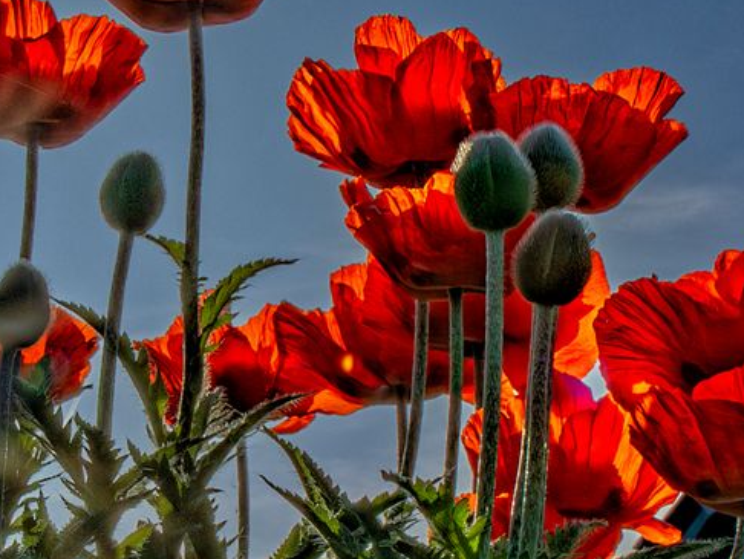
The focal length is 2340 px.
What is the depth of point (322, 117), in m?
1.070
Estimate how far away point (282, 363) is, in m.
1.151
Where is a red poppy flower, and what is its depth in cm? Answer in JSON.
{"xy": [743, 375], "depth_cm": 96.6}
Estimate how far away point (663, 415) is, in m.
0.944
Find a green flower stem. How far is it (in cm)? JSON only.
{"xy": [481, 487], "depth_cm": 87.2}
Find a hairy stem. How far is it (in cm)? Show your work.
Position in the image: (192, 230)
Edges: (186, 435), (198, 0)
Size in the image = √((198 − 186)² + (435 − 0)²) = 435 px
True size ≈ 17.8 cm
Depth = focal length × true size ÷ size in the image = 2340 × 17.8 ÷ 435 = 95.8 cm
